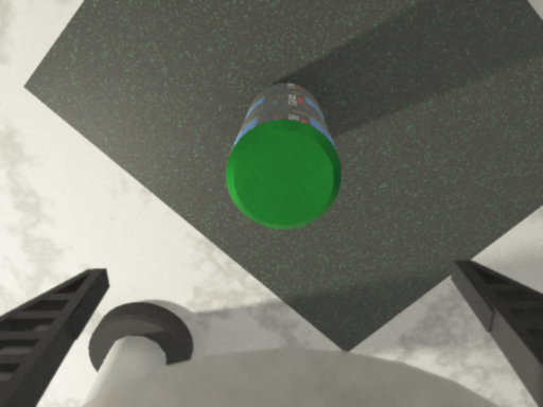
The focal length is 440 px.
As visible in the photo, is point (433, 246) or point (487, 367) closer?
point (433, 246)

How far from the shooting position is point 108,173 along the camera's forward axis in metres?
0.342

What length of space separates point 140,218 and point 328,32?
0.665 feet

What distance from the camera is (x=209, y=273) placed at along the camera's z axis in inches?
14.72

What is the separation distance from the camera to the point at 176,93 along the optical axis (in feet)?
1.036

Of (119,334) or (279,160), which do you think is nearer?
(279,160)

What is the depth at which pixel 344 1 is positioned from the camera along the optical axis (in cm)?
28.9

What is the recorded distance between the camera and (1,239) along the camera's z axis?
1.205 ft

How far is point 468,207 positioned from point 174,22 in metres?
0.257

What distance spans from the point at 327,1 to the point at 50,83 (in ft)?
0.668

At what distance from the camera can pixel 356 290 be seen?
14.73 inches

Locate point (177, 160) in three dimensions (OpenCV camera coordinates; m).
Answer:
(-0.072, -0.033, 0.335)

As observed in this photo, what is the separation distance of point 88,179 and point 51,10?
0.122 metres

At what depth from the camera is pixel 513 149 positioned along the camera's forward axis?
323mm

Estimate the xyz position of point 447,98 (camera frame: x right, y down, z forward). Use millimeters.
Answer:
(125, -75, 311)

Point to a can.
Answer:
(283, 160)

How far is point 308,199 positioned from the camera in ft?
0.655

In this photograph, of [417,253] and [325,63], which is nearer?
[325,63]
